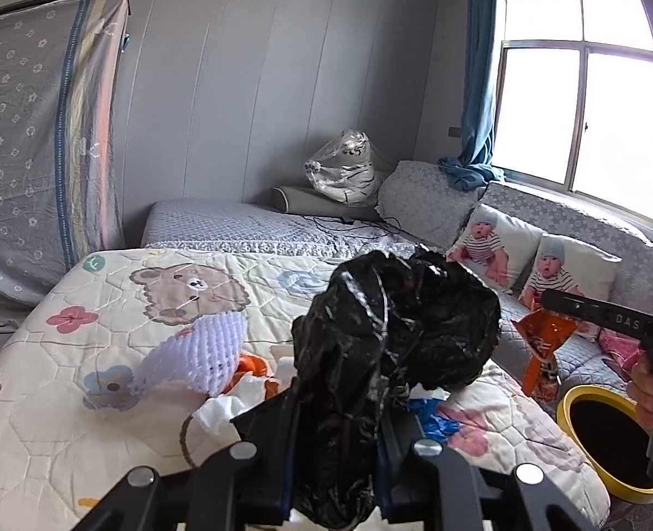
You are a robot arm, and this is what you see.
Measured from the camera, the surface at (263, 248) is 1.32m away.
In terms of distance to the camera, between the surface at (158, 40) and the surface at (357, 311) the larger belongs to the surface at (158, 40).
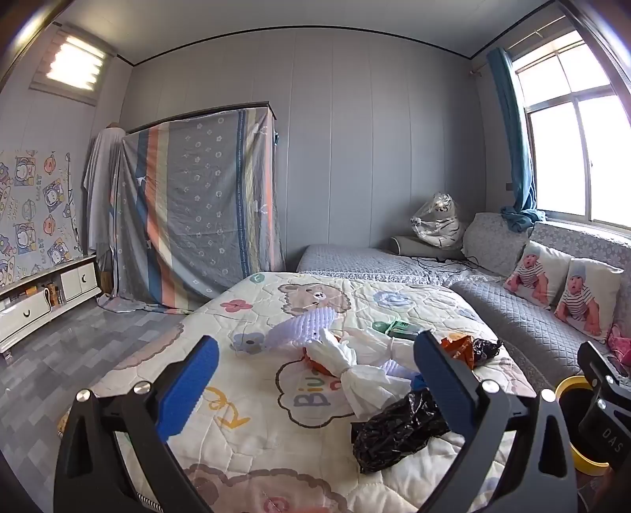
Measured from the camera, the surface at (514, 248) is 1.36m away.
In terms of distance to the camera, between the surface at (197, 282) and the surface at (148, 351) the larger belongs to the surface at (197, 282).
